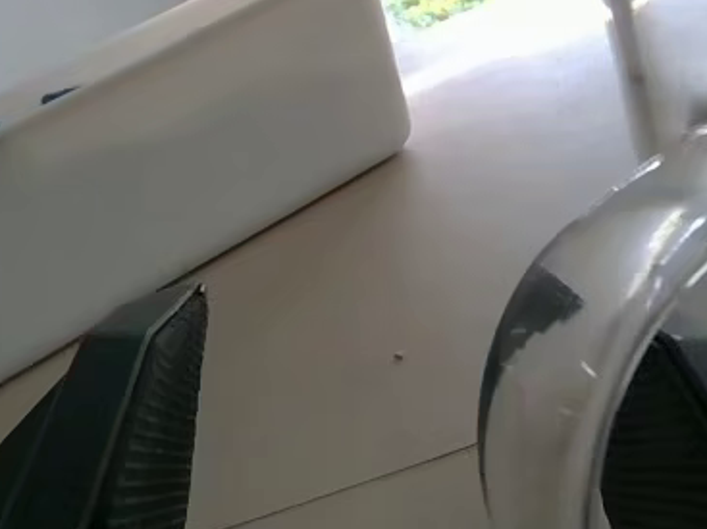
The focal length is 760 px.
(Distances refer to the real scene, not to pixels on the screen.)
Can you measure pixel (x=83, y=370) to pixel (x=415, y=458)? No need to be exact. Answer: 10 centimetres
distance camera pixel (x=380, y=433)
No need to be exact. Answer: 17 centimetres
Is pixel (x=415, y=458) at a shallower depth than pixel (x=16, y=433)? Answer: no
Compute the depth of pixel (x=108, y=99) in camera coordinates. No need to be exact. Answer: 25 centimetres
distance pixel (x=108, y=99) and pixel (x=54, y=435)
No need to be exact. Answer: 21 centimetres
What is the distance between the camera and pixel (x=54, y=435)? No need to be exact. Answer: 7 centimetres
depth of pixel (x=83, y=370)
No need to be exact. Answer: 7 centimetres
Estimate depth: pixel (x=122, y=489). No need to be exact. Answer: 6 centimetres
